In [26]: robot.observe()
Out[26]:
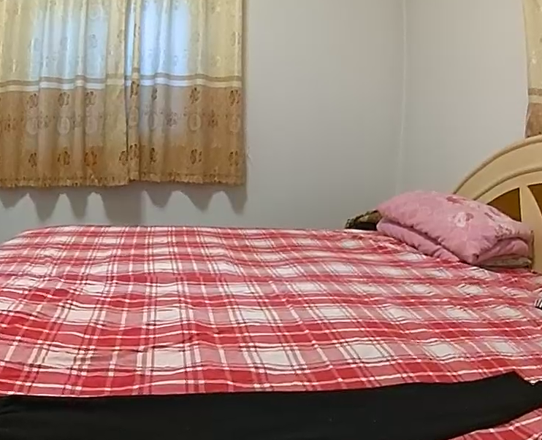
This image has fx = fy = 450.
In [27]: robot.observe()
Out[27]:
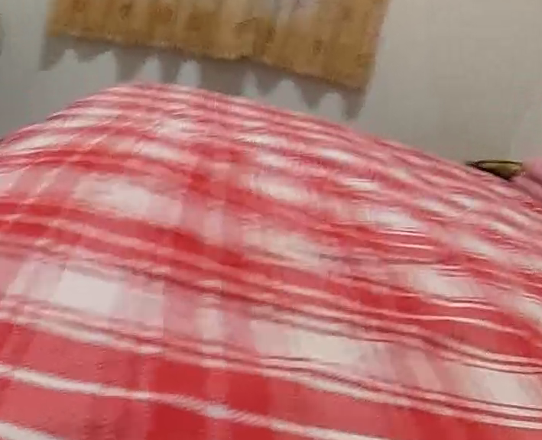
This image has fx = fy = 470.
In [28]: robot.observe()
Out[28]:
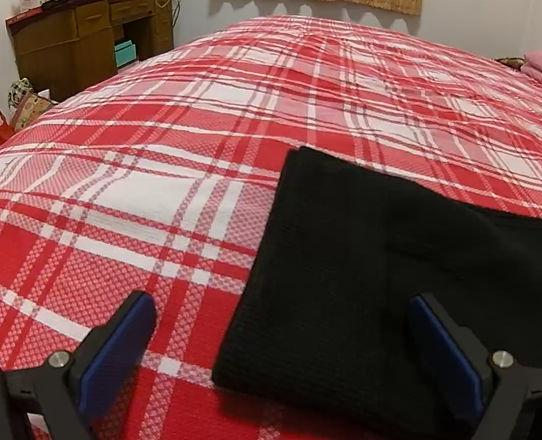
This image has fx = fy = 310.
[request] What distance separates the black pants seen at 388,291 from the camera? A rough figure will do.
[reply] ~11 centimeters.
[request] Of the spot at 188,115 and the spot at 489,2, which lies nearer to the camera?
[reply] The spot at 188,115.
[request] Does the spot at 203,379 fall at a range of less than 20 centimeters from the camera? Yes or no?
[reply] Yes.
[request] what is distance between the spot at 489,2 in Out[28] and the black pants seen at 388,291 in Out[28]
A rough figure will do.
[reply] ~252 centimeters.
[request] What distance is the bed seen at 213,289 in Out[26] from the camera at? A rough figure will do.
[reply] ~93 centimeters.
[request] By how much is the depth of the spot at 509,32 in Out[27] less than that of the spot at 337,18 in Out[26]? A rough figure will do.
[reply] 34 centimeters.
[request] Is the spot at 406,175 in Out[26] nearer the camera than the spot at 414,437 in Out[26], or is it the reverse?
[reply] The spot at 414,437 in Out[26].
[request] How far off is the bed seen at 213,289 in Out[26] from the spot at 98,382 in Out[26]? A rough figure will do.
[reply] ~43 centimeters.
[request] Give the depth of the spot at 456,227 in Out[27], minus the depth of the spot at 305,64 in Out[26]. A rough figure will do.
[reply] -174 centimeters.
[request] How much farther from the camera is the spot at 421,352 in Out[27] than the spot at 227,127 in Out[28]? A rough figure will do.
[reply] 11 centimeters.
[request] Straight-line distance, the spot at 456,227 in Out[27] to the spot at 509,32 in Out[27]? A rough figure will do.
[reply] ~198 centimeters.
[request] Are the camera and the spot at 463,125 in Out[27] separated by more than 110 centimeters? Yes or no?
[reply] Yes.
